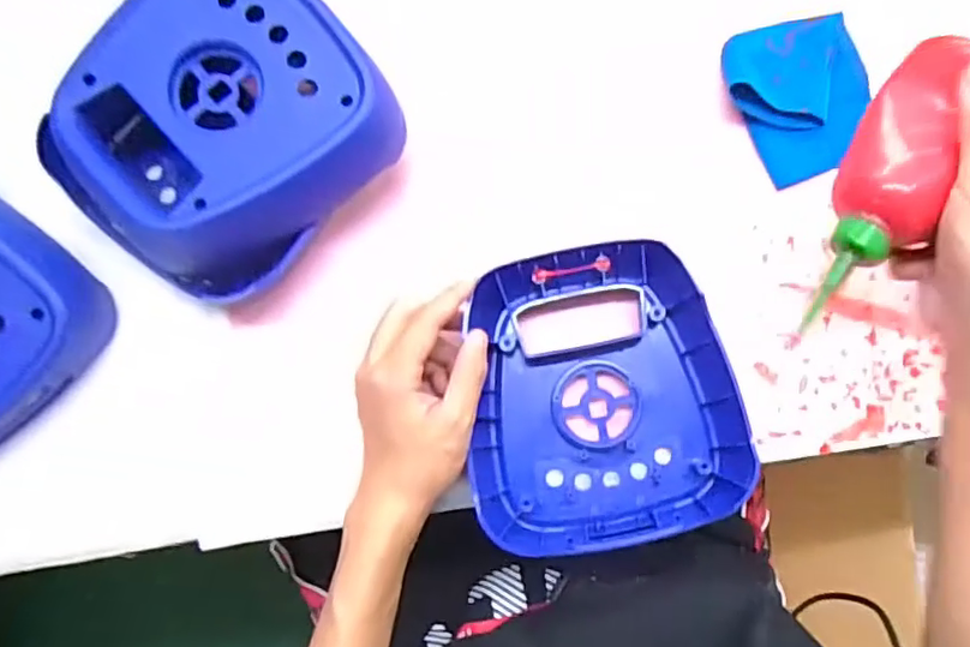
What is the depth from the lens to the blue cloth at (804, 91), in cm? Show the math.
Opposite edges: (775, 24), (833, 170)
Physical size across the view ≈ 10.3 cm
Apparent size = √((833 − 775)² + (170 − 24)²) = 157 px
Focal length ≈ 680 px
Depth = focal length × physical size ÷ apparent size = 680 × 10.3 ÷ 157 = 44.6 cm
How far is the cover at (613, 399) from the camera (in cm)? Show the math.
Opposite edges: (613, 241), (613, 550)
Physical size across the view ≈ 19.1 cm
Apparent size = 550 − 241 = 309 px
Depth = focal length × physical size ÷ apparent size = 680 × 19.1 ÷ 309 = 42.0 cm
